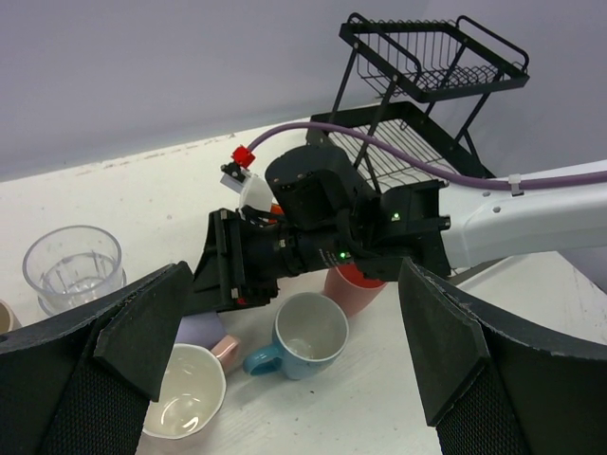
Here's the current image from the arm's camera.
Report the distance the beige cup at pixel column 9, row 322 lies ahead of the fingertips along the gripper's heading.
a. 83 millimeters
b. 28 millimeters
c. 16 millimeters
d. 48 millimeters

a

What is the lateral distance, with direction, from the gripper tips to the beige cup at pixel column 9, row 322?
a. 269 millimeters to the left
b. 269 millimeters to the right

a

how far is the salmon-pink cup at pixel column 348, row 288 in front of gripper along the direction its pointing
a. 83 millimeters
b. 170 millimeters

b

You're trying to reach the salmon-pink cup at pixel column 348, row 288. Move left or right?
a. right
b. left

a

